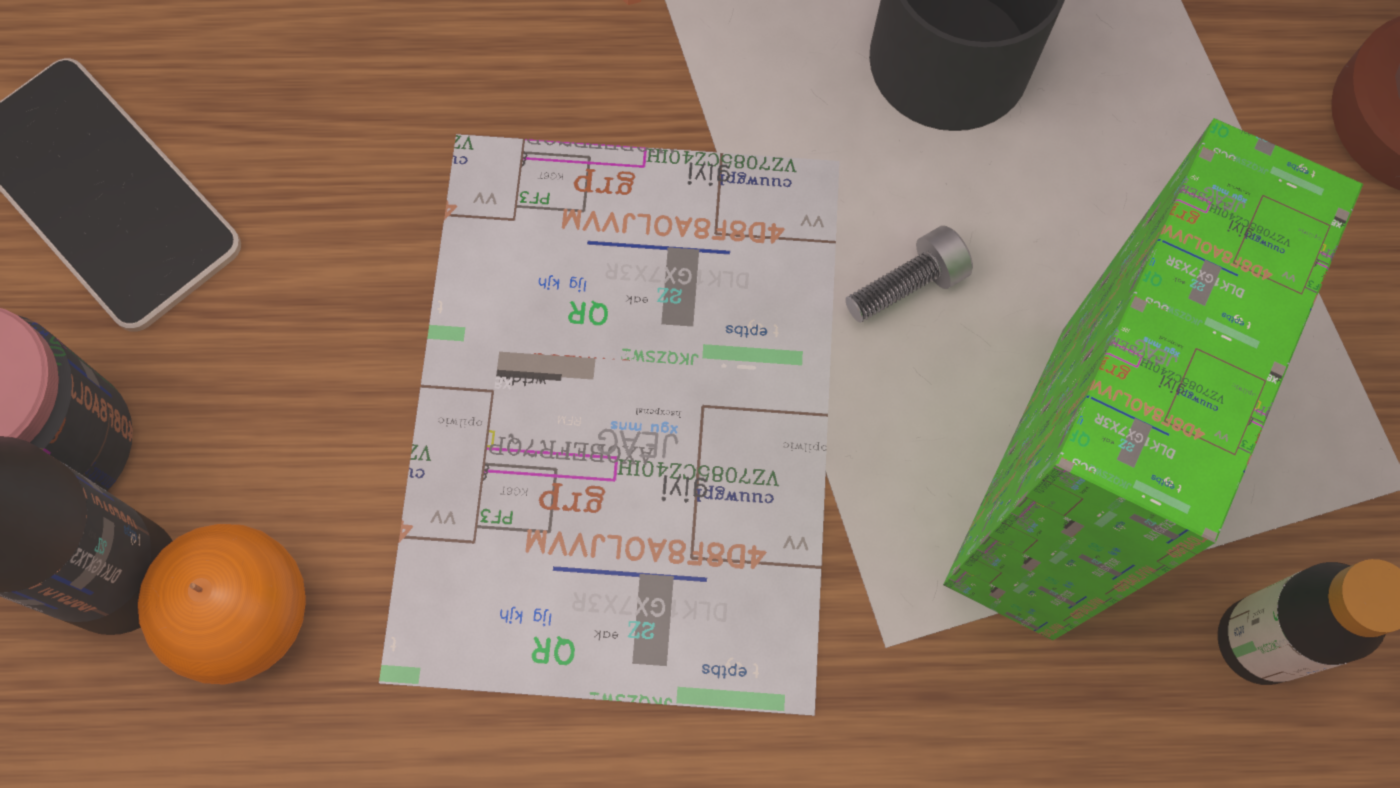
Measure how far the bottle near (x=1311, y=621) and the bolt near (x=930, y=264) are from each other. Tell me briefly.
roughly 25.1 centimetres
Judging by depth only, is the phone near (x=107, y=197) nearer to the viewer than the bottle near (x=1311, y=621)?
no
How much distance separates the camera from the point at (x=314, y=516)? Tell me briefly.
Roughly 71.0 centimetres.
Distance from the point at (x=1033, y=743) to the phone near (x=107, y=197)? Tell me briefly.
Just about 55.2 centimetres.
What is the distance between the camera and the bolt near (x=930, y=264)? Tell me briefly.
Roughly 73.1 centimetres from the viewpoint.
Estimate how far from the lens the point at (x=485, y=271) is. Tell me briefly.
75.1 centimetres or so.
Estimate how far from the lens the point at (x=1033, y=743) is. Tell me briefly.
Depth: 67.9 centimetres.
